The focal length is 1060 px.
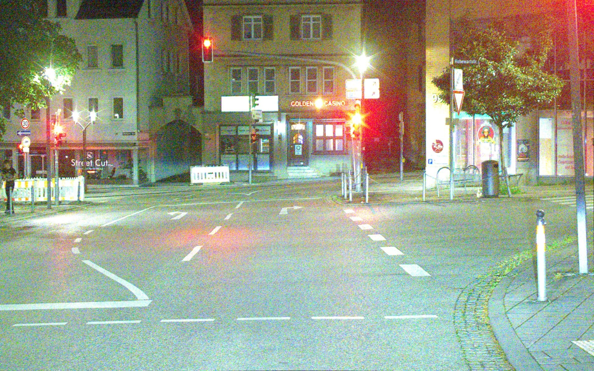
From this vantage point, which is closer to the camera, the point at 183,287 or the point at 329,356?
the point at 329,356

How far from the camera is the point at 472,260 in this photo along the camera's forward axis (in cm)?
1538

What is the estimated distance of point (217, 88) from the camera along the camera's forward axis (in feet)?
208

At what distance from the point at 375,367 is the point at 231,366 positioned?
3.52 feet

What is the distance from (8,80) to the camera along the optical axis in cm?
3409

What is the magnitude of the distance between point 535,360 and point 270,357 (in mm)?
2017

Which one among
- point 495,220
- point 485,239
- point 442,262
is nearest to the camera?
point 442,262

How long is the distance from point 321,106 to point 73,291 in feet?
167

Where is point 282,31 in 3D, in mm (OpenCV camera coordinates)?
(-765, -8900, 62938)

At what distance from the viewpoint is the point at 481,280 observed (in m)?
13.0

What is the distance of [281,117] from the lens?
63.3m

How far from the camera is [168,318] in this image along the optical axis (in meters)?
10.4

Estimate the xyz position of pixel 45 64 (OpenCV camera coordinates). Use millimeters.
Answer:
(-8177, -3803, 34667)

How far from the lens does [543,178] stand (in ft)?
131

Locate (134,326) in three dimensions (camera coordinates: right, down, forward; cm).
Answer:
(-150, 135, 989)

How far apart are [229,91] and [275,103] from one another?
2.86m

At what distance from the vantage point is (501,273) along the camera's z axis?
44.8ft

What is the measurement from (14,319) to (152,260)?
626 centimetres

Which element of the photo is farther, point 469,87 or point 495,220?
point 469,87

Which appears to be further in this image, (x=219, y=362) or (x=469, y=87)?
(x=469, y=87)

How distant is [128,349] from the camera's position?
28.3 feet

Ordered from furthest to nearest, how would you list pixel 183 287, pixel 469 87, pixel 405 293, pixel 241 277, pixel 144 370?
pixel 469 87, pixel 241 277, pixel 183 287, pixel 405 293, pixel 144 370

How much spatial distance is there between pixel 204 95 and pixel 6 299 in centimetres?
6116
